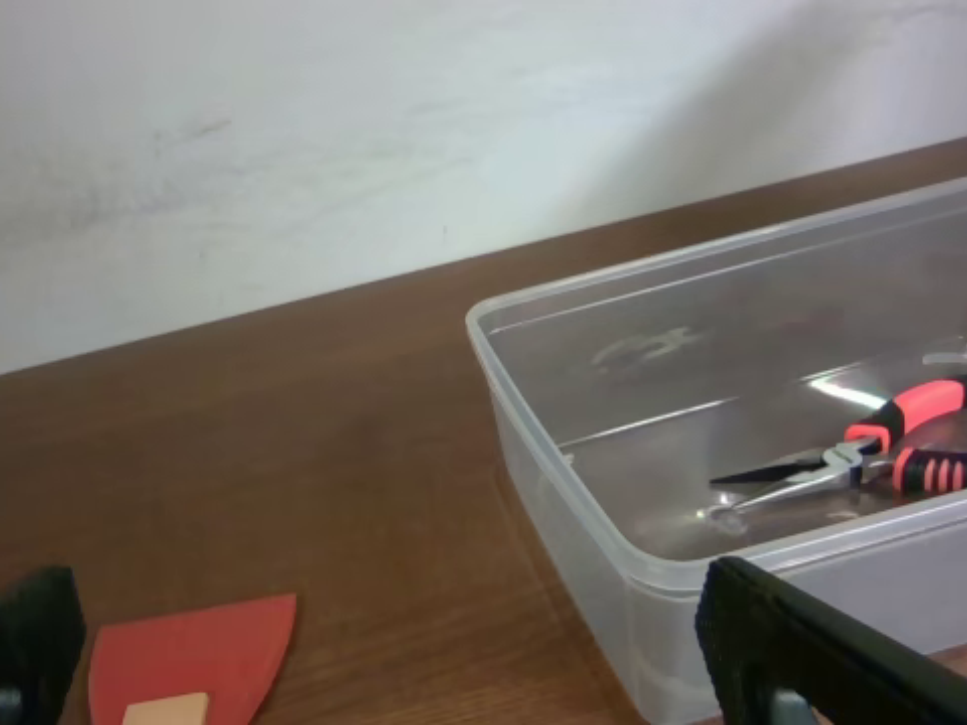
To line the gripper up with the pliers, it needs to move 216 millimetres right.
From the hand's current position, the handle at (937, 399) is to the right.
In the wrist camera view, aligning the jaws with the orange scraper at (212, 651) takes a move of 81 millimetres left and 171 millimetres down.
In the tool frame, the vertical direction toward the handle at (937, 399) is down.
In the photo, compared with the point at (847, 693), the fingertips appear higher.
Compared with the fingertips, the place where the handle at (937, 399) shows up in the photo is higher.
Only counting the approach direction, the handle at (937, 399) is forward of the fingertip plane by 215 millimetres.
